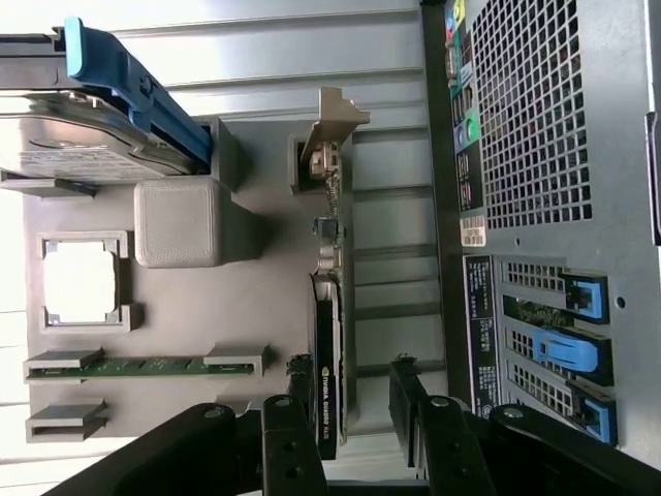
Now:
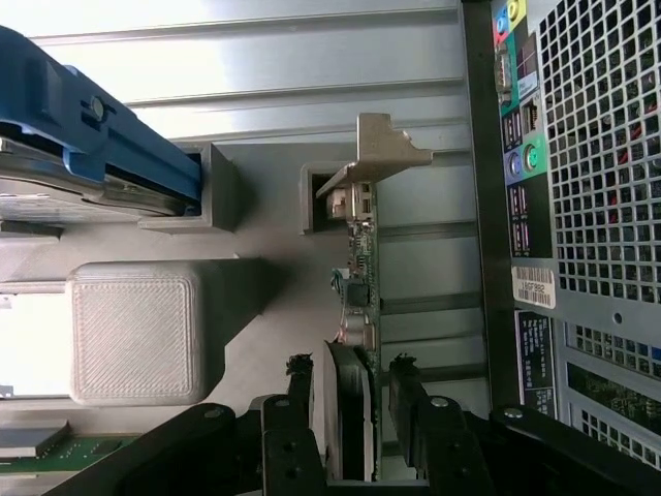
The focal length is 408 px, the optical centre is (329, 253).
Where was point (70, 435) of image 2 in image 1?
[103, 357]
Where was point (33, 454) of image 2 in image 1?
[78, 365]
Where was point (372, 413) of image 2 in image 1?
[339, 314]
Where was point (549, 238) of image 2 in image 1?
[481, 191]
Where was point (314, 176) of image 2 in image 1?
[299, 143]
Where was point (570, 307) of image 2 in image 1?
[493, 242]
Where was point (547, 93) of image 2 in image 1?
[478, 77]
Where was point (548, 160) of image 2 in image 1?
[480, 130]
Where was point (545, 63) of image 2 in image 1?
[476, 54]
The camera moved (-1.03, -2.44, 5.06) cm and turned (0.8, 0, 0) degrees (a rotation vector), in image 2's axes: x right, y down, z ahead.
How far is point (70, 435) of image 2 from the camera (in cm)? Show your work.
Match in image 1: (103, 357)
Lens distortion: small
Corrected for the turn = (103, 357) rotated by (-0.8, 0, 0) degrees = (102, 363)
Parallax in y = 363 - 435 = -72 px
Pixels from centre = 363 - 253 = 110 px
Depth = (focal length · move down - pixels from centre · move ahead) / parallax = (408 · (-2.44) - 110 · 5.06) / (-72) = (-995.52 - 556.6) / (-72) = -1552.12 / (-72) = 21.6 cm
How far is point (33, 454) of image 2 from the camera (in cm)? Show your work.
Match in image 1: (78, 365)
Lens distortion: small
Corrected for the turn = (78, 365) rotated by (-0.8, 0, 0) degrees = (77, 371)
Parallax in y = 371 - 454 = -83 px
Pixels from centre = 371 - 253 = 118 px
Depth = (focal length · move down - pixels from centre · move ahead) / parallax = (408 · (-2.44) - 118 · 5.06) / (-83) = (-995.52 - 597.08) / (-83) = -1592.6 / (-83) = 19.2 cm
